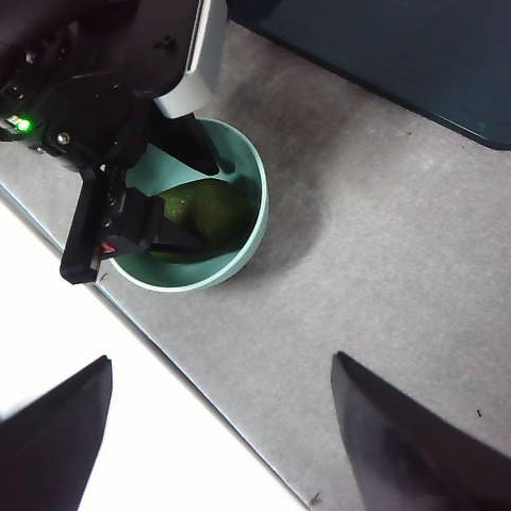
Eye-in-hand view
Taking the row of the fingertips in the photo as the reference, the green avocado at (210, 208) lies above it.
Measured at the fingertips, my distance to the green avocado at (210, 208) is 19.3 cm.
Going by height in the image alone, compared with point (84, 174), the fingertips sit lower.
